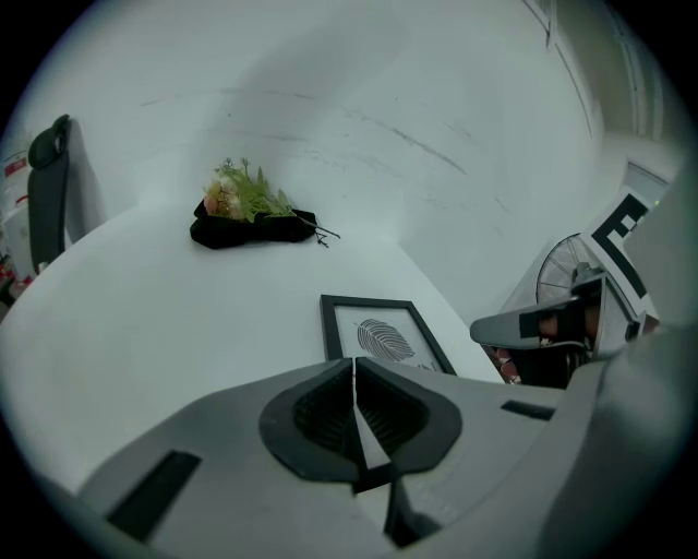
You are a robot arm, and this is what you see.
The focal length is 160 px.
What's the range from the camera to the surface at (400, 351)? 19.2 centimetres
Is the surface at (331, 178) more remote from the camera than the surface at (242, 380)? yes
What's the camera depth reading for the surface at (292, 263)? 28.6 centimetres
